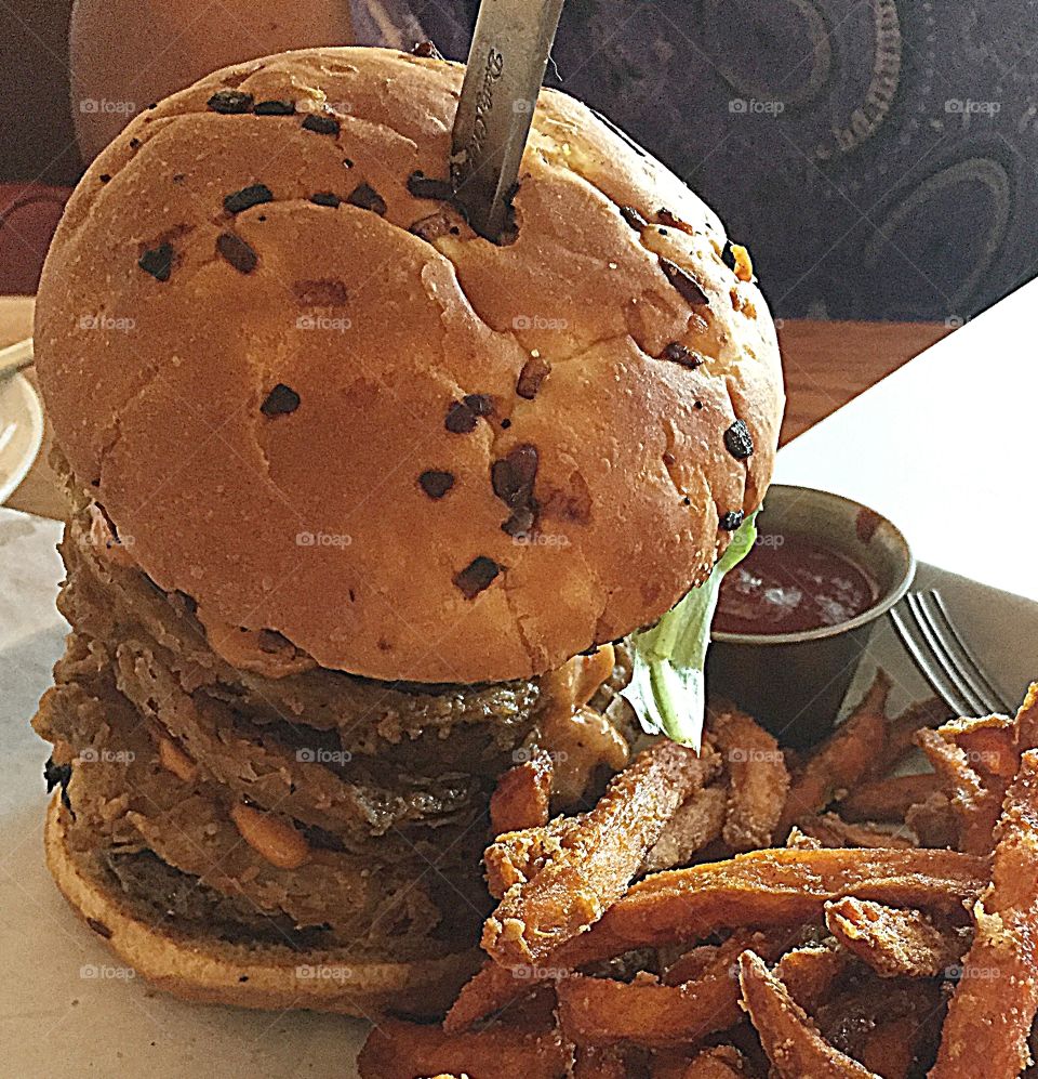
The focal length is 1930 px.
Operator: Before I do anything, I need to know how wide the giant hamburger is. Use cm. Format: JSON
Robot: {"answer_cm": 11.3}
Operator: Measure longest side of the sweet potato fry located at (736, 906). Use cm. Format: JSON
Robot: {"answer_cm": 8.8}
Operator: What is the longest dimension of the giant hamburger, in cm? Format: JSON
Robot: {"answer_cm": 16.0}
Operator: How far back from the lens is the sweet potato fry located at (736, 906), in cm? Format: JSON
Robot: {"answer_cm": 30.8}
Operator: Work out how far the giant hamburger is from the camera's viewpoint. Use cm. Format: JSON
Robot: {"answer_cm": 30.5}
